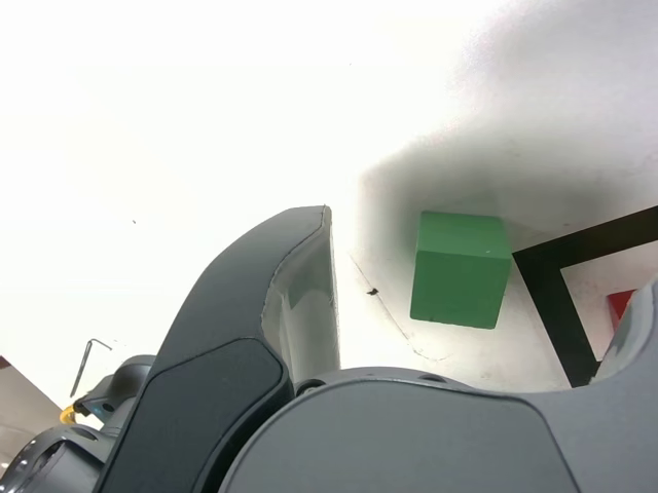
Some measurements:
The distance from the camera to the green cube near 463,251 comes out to 7 in.
